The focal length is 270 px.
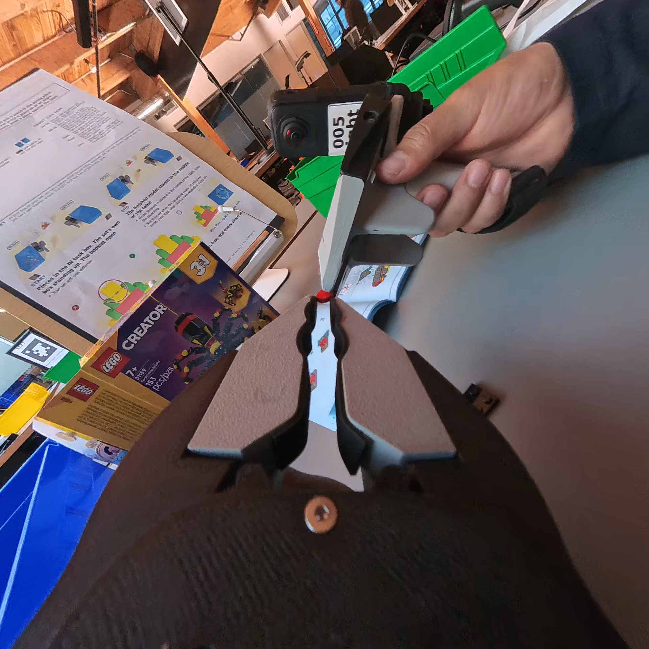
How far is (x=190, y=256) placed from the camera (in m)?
0.278

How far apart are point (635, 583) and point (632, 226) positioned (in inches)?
7.30

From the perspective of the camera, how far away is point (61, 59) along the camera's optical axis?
3.735m

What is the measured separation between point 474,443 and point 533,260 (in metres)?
0.186

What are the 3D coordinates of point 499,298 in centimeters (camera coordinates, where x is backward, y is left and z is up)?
(-19.2, -12.3, 1.8)

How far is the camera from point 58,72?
358.4 cm

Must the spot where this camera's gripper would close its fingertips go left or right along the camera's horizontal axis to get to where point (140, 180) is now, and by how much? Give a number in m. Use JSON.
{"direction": "left", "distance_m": 0.254}

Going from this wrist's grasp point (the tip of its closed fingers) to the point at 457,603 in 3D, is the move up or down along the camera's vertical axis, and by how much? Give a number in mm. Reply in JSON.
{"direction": "down", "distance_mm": 56}

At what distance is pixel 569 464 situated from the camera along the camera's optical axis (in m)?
0.119

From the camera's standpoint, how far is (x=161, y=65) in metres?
4.911

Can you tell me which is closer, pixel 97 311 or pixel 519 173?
pixel 519 173

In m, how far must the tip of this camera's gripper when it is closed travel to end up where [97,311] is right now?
0.318

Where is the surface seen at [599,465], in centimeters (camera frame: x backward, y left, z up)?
(-11.4, -11.5, -5.9)

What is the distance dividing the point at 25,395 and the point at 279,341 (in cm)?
219.4

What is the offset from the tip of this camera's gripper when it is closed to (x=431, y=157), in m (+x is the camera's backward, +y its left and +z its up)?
(-0.010, -0.064, 0.085)

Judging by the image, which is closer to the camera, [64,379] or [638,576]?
[638,576]

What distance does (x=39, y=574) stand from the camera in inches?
6.11

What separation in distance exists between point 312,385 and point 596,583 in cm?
18.4

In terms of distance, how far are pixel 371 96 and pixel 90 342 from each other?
0.368 m

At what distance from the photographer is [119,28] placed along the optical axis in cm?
405.6

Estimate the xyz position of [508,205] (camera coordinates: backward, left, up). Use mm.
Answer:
(-176, -120, 77)

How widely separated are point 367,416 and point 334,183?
461 millimetres

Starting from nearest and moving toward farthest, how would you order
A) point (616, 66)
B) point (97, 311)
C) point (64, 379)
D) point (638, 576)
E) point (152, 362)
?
point (638, 576)
point (616, 66)
point (152, 362)
point (97, 311)
point (64, 379)

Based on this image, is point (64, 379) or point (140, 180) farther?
point (64, 379)

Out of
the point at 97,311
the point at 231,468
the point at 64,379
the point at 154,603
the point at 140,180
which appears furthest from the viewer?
the point at 64,379

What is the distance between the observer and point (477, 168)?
0.163 m

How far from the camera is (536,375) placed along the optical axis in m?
0.148
